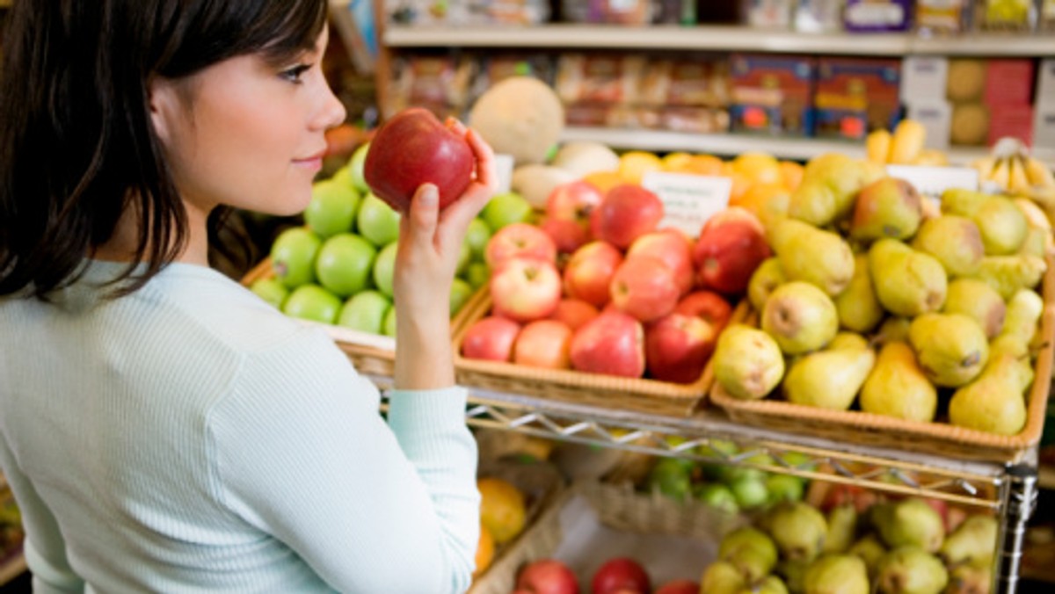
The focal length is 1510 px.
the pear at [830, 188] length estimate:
0.1 m.
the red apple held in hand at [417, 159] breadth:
0.1 m.
